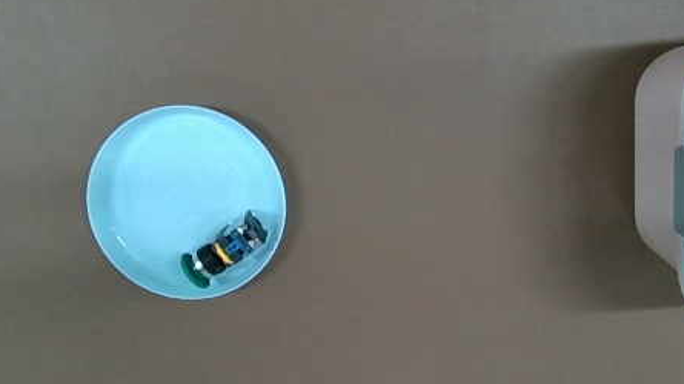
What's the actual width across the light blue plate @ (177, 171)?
18.2 cm

